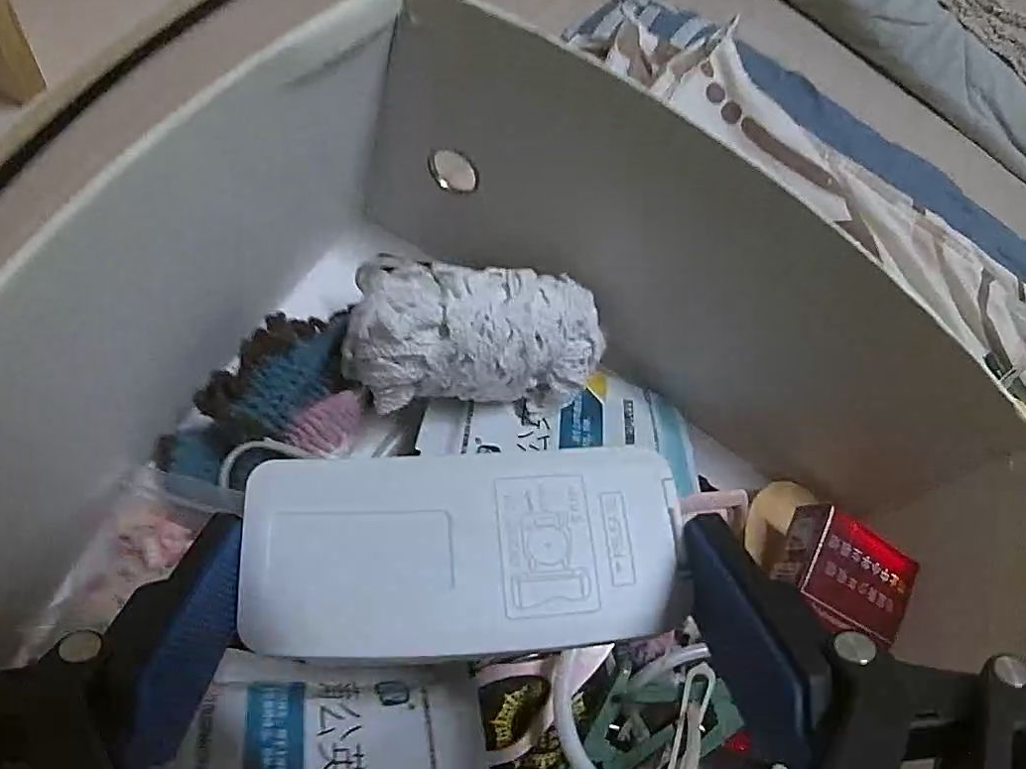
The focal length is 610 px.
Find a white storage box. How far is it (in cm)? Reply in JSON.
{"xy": [248, 205], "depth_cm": 15.6}
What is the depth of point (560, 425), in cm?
20.6
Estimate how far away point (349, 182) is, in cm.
20.9
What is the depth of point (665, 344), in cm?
21.0
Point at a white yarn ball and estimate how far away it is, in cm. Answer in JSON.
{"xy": [430, 326], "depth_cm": 17.1}
